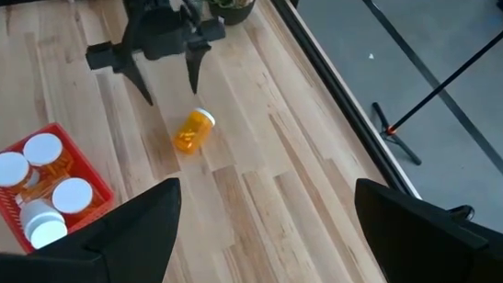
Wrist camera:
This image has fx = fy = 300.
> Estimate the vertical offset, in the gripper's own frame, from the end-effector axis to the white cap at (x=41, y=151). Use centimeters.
down by 9.0 centimeters
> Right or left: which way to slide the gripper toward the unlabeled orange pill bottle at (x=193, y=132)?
left
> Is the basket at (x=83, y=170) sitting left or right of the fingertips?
left
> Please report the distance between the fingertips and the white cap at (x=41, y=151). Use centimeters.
37.4 centimeters
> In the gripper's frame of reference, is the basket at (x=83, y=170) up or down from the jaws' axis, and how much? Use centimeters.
down by 12.7 centimeters
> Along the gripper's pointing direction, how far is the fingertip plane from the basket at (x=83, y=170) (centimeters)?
26.7 centimeters
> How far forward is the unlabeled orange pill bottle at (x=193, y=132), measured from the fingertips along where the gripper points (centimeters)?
35.4 centimeters
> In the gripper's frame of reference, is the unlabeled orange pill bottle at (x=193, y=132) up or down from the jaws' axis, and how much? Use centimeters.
down by 10.3 centimeters
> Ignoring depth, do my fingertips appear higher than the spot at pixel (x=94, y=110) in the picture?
no
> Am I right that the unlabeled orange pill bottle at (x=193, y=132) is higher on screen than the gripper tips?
yes
